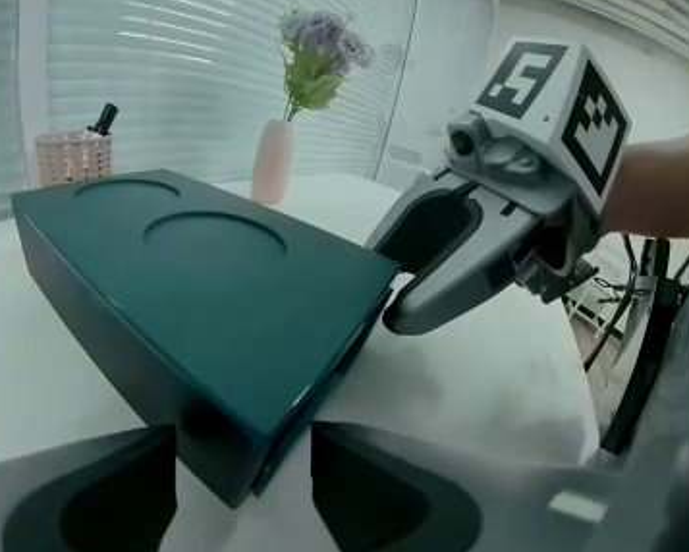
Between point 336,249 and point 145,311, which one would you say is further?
point 336,249

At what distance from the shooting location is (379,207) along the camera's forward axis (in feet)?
2.090

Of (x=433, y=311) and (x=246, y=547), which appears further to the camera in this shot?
(x=433, y=311)

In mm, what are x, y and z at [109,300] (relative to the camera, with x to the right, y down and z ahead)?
(-83, 9, 81)

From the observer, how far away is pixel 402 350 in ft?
0.760

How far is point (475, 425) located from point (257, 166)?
0.406 metres

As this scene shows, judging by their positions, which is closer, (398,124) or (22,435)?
(22,435)

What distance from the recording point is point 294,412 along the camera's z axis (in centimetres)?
9.2

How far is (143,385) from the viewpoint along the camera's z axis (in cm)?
9.8

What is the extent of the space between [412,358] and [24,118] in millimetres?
452

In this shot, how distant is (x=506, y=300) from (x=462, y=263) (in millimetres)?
311

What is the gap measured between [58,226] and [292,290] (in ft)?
0.440

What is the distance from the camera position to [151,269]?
0.103 metres

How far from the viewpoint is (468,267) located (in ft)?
0.515

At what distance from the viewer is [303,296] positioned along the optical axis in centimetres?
12.1

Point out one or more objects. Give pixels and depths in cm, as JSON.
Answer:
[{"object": "pink pen holder", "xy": [76, 155], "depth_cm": 18.3}, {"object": "box", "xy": [195, 278], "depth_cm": 10.1}]

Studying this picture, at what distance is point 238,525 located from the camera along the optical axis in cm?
9.0

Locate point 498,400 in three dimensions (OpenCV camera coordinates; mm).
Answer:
(128, 96, 226)
